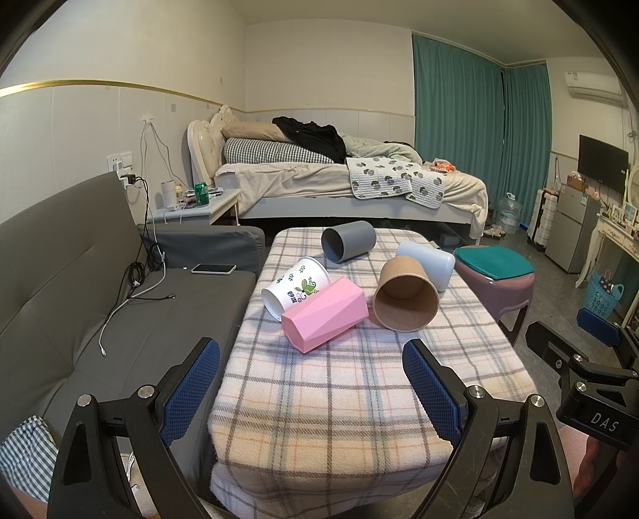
Range to the surface at (187, 391)?
75 mm
Report the depth value at the surface at (220, 208).
1157 mm
How far would I have to move to get from the surface at (110, 292) to the surface at (397, 174) in a straight line?
1615 mm
The surface at (397, 174) and the surface at (104, 256): which one is nearer to the camera?
The surface at (104, 256)
